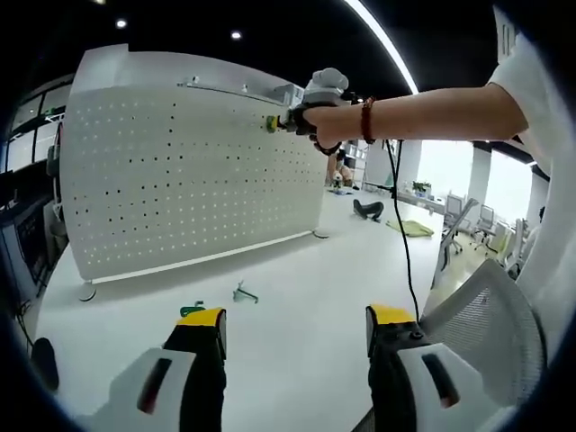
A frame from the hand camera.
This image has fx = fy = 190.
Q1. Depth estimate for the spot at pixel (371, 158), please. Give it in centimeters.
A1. 483.6 cm

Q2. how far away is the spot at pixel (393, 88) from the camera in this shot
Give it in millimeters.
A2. 2907 mm

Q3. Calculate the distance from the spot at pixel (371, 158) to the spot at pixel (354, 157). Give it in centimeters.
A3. 97.5 cm

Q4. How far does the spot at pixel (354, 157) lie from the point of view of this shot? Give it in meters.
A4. 4.236 m

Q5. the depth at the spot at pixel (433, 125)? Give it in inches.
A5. 6.4 in

